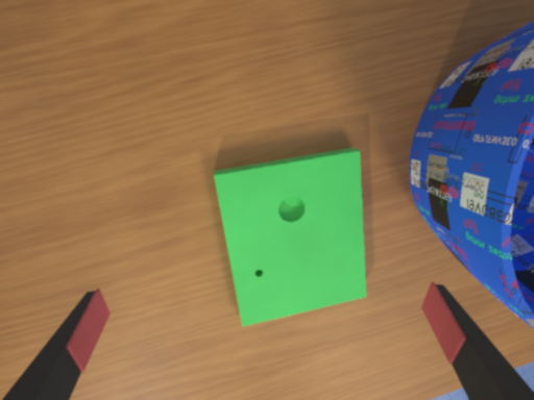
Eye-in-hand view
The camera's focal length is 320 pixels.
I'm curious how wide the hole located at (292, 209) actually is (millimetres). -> Approx. 16 mm
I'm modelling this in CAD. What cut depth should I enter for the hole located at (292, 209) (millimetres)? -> Approx. 4 mm
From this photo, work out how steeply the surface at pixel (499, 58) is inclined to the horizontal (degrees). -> Approx. 79°
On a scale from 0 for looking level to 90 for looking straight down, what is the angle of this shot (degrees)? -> Approx. 70°
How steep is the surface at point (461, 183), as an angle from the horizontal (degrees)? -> Approx. 81°
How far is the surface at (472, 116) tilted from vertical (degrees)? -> Approx. 10°
